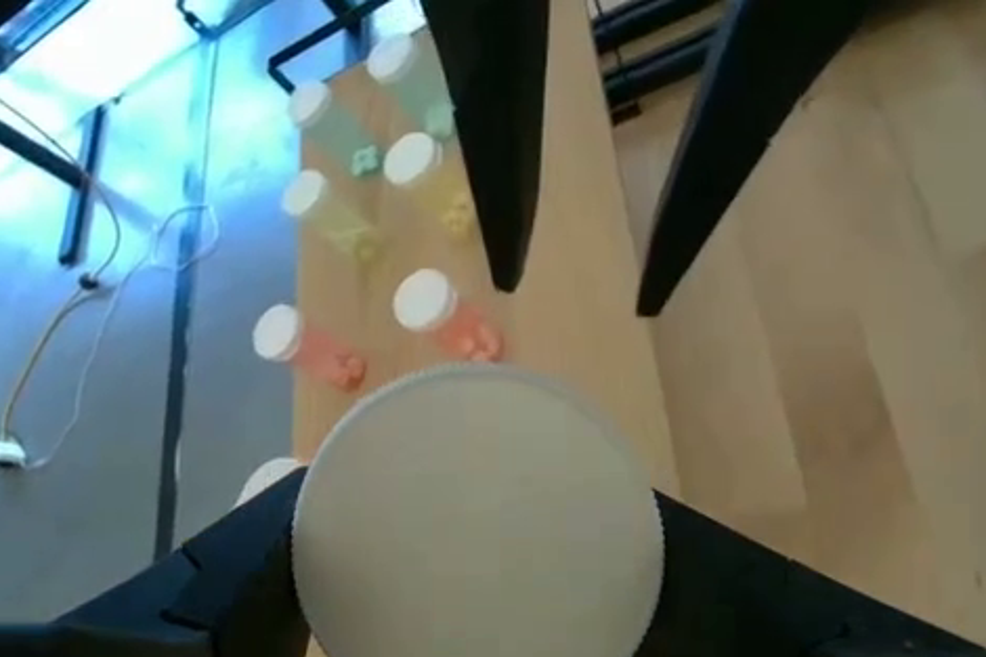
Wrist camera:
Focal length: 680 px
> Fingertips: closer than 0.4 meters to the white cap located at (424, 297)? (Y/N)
Y
